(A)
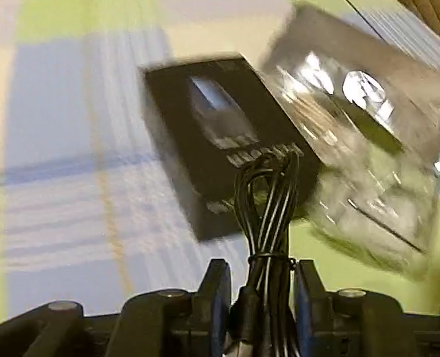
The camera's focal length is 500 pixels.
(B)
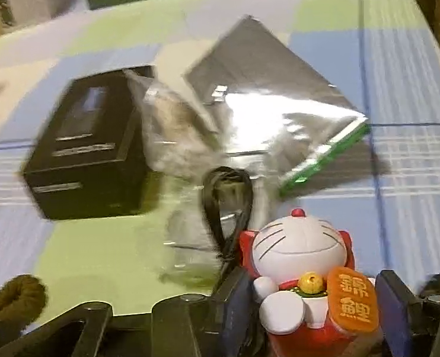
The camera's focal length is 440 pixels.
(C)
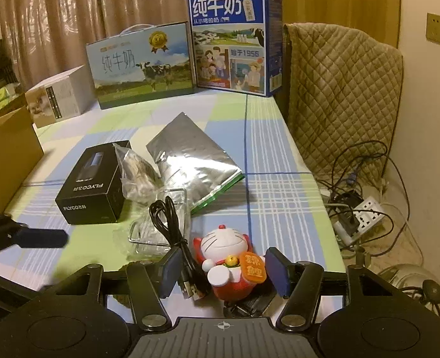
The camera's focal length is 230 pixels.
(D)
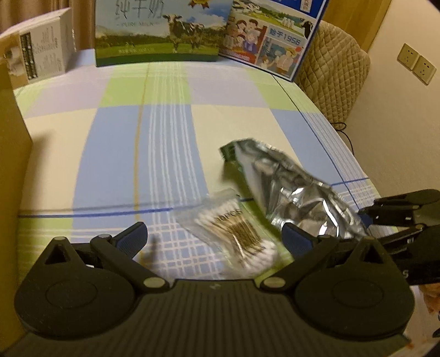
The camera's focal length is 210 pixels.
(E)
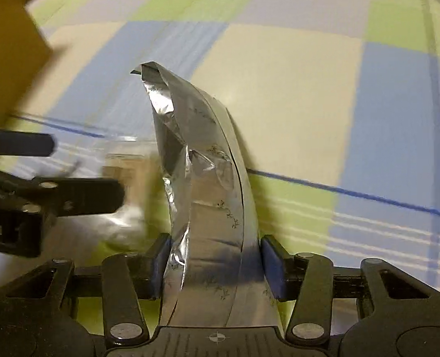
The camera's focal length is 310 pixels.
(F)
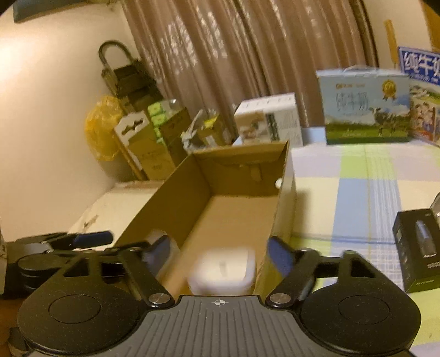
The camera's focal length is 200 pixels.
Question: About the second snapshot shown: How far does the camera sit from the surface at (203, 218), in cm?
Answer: 21.5 cm

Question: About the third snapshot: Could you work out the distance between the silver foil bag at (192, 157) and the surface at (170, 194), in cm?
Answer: 5.5 cm

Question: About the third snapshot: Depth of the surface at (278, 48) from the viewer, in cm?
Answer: 51.3 cm

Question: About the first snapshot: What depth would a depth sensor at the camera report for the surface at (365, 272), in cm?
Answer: 28.6 cm

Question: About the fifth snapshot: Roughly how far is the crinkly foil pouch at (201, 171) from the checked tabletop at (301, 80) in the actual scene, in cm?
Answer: 16.9 cm

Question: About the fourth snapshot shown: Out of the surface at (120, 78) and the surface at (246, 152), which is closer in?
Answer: the surface at (246, 152)

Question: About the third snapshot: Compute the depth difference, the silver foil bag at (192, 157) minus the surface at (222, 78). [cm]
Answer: -30.2 cm

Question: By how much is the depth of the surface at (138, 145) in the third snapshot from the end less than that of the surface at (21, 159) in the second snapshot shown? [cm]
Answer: 14.4 cm

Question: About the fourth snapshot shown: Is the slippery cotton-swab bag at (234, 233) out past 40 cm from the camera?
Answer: no

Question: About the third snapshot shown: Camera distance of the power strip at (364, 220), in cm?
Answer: 54.5 cm

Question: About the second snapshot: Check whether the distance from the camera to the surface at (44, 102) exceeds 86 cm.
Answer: no

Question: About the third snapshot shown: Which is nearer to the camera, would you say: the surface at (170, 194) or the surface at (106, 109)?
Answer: the surface at (170, 194)

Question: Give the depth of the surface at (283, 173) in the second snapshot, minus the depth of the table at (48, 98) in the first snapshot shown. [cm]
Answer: -10.6 cm

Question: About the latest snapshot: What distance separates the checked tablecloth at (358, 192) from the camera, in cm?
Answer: 35.6 cm

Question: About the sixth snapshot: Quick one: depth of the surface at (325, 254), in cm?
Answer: 28.7 cm

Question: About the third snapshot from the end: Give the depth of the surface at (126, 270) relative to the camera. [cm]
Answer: 6.5 cm

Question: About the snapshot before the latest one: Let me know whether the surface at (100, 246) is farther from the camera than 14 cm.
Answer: yes

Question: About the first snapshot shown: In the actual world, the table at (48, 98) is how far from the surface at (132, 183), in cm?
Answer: 11.6 cm

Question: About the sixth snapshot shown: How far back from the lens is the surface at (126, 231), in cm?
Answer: 28.2 cm

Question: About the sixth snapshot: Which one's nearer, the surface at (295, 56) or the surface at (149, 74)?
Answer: the surface at (295, 56)

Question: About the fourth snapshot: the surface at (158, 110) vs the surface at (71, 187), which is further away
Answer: the surface at (158, 110)

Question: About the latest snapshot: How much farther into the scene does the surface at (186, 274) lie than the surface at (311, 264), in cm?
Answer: 26.7 cm

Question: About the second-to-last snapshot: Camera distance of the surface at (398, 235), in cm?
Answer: 17.5 cm

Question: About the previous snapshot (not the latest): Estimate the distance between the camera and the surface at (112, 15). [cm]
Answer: 38.2 cm

